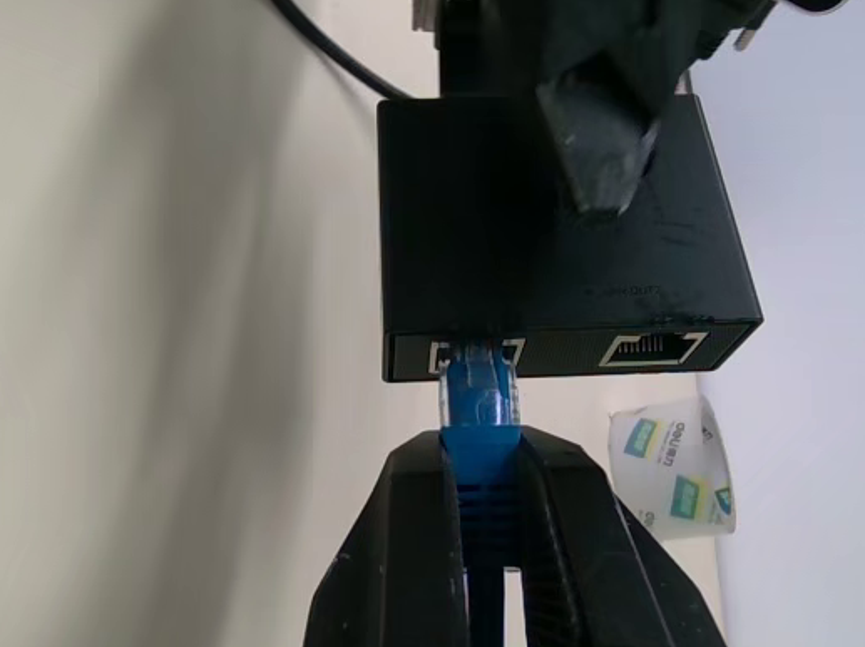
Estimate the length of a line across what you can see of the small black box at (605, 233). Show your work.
Actual span: about 5.4 cm
Edge pixels: (382, 240), (735, 229)
Span in pixels = sqrt((735 - 382)^2 + (240 - 229)^2) = 353 px
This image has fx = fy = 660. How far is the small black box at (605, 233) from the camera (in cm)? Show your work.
Depth = focal length * actual span / span in pixels = 660 * 5.4 / 353 = 10.1 cm
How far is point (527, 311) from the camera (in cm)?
9.5
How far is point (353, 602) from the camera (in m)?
0.07
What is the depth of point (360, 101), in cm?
24.8
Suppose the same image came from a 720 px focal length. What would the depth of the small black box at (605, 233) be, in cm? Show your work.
Depth = focal length * actual span / span in pixels = 720 * 5.4 / 353 = 11.0 cm
